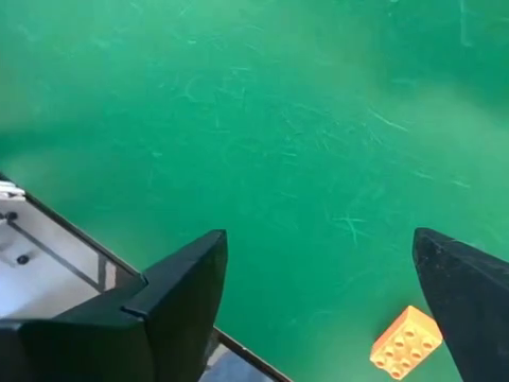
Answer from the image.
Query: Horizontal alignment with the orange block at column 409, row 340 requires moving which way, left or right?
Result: right
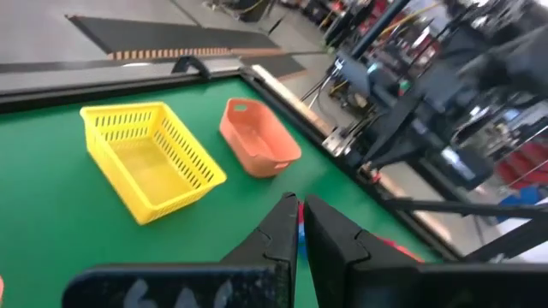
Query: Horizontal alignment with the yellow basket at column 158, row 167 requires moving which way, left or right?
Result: left
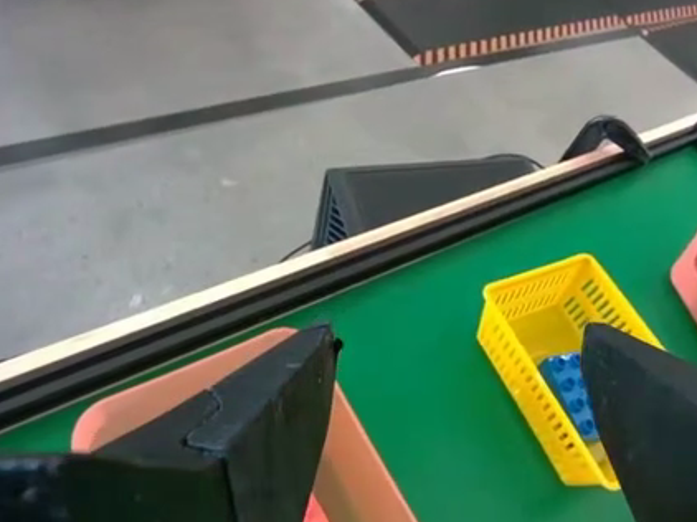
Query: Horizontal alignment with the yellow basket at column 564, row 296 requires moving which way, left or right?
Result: right
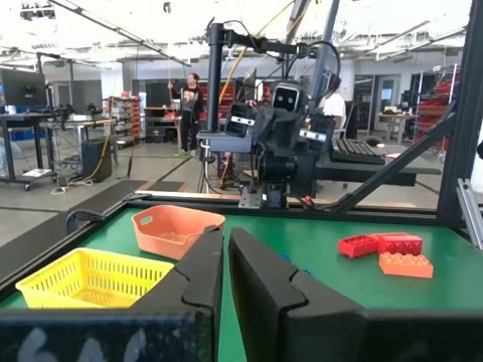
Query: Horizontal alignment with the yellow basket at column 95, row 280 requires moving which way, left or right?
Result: left
